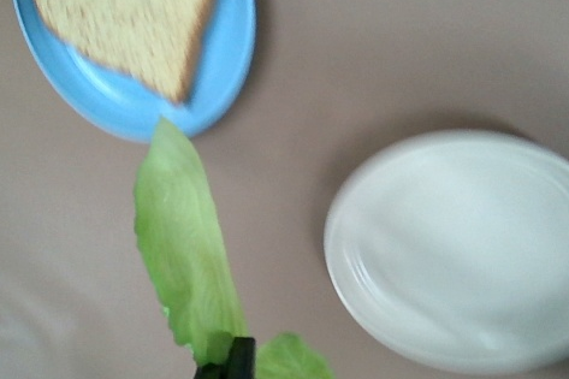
**Question:** To grasp the crinkled green lettuce leaf @ (178, 231), what opening width is needed? Round it. Write numbers in words.
**Answer:** Three centimetres.

**Question:** Give the true size of the crinkled green lettuce leaf @ (178, 231) along its longest axis. Round it. Write numbers in words.
**Answer:** Seven centimetres.

**Question:** Which one is more distant from the lens: the crinkled green lettuce leaf @ (178, 231) or the blue plate?
**Answer:** The blue plate.

